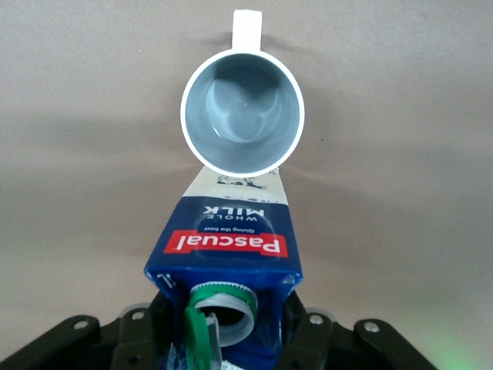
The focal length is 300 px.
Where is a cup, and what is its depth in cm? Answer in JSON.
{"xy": [243, 112], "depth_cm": 28.1}
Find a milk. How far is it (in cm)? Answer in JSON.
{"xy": [228, 240], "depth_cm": 15.3}
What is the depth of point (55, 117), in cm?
28.8
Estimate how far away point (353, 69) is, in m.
0.270
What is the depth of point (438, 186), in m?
0.309
